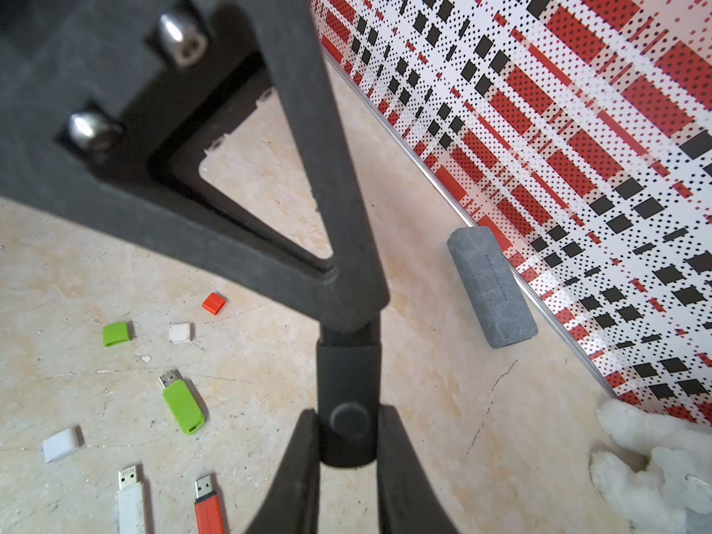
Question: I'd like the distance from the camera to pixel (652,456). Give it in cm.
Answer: 34.7 cm

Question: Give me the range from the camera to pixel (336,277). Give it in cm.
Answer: 6.9 cm

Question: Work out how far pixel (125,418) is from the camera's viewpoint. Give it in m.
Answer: 0.249 m

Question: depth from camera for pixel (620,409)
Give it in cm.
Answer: 41.0 cm

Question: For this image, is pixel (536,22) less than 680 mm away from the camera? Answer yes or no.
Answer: yes

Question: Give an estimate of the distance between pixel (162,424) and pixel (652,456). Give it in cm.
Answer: 51.1 cm

